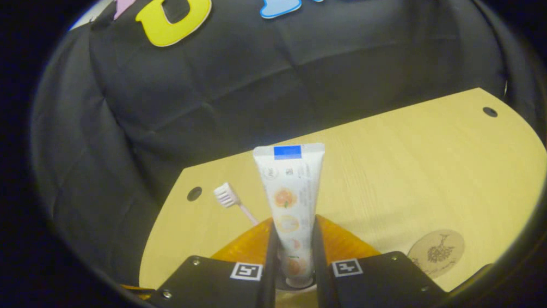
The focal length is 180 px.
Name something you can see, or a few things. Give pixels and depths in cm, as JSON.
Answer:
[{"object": "toothpaste", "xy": [290, 200], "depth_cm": 10.8}]

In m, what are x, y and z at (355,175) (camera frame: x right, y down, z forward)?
(0.140, 0.043, 0.275)

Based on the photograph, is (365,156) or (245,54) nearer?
(365,156)

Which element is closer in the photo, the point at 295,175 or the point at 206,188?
the point at 295,175

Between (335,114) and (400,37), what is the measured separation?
320 millimetres

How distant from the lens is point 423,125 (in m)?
0.278

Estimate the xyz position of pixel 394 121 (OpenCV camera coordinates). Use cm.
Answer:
(28.3, -8.3, 33.2)

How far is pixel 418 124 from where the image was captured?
287 mm

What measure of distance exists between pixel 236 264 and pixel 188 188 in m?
0.470

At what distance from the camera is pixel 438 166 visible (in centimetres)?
19.4

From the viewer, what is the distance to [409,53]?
0.927ft

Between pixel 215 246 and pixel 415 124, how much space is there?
1.663ft

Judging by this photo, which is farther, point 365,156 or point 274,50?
point 274,50

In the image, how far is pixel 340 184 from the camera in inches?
10.82

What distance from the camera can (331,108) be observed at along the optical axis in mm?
425

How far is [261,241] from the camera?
0.105 meters

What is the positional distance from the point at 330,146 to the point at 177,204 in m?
0.448

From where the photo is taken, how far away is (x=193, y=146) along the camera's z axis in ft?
1.945
